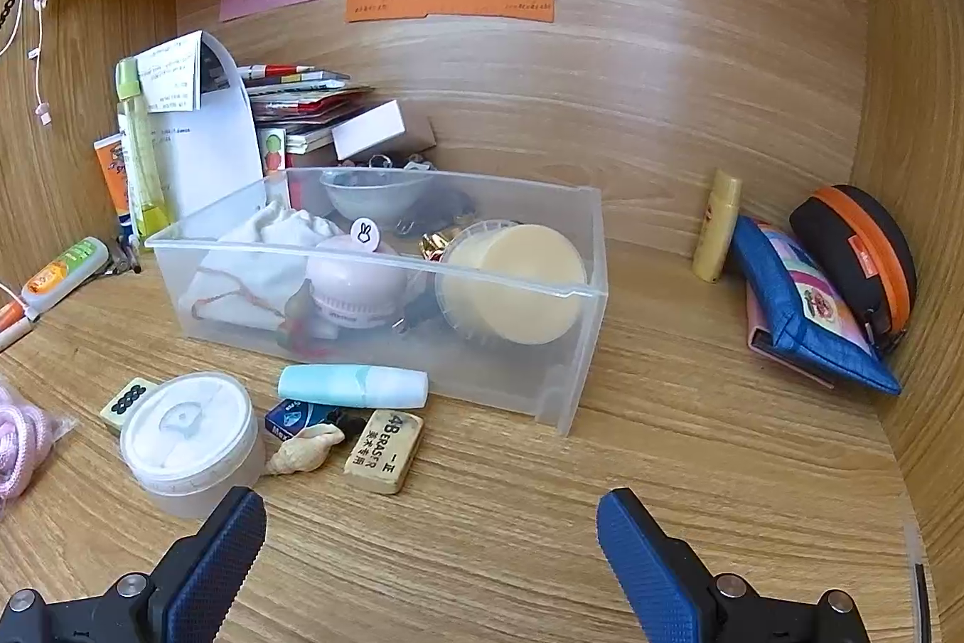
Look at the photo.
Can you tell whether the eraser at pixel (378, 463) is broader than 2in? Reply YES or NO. NO
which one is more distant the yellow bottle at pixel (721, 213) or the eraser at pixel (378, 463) yellow bottle
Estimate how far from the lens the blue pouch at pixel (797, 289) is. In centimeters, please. 20.6
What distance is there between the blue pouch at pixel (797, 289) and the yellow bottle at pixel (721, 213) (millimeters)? 117
